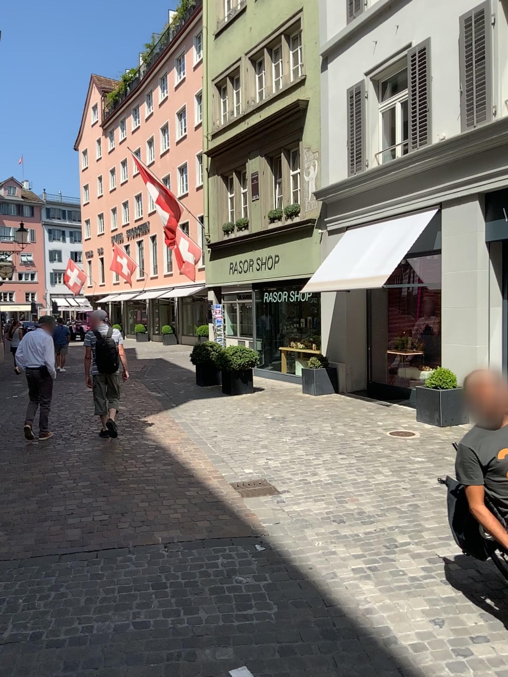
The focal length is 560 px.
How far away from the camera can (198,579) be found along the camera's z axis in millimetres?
3428

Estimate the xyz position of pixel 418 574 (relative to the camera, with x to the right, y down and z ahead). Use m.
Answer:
(1.01, 1.47, 3.49)

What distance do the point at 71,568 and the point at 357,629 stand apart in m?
1.83

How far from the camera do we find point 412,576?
345cm

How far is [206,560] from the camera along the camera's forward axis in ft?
12.1

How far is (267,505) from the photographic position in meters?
4.69

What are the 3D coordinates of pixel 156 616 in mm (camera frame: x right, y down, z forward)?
(-528, 1494, 3012)

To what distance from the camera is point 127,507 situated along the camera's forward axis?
4648 mm

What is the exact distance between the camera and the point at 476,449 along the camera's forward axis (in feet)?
10.2

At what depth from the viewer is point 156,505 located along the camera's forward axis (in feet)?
15.5

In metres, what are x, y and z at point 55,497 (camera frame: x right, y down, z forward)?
(-1.73, 1.39, 4.88)

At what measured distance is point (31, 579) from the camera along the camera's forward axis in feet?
11.3

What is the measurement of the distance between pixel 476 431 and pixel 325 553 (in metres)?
1.36

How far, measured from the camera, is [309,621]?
2973 millimetres
